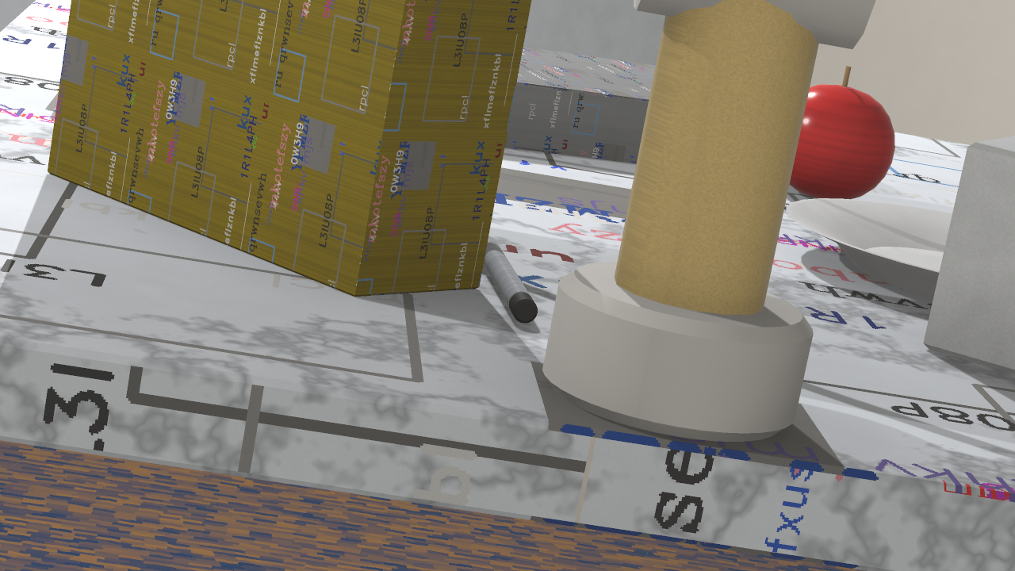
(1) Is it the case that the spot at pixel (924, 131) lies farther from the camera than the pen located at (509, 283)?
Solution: yes
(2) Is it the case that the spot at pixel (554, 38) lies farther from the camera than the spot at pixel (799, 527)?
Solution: yes
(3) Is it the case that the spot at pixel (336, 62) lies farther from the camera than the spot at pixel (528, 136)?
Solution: no
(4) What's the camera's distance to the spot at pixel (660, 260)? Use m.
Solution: 0.690 m
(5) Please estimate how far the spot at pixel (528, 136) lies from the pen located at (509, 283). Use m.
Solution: 0.340 m
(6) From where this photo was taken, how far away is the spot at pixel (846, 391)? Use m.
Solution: 0.778 m
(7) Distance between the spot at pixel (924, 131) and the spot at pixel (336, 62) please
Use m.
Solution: 3.626 m
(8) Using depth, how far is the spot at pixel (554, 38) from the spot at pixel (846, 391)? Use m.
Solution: 3.858 m
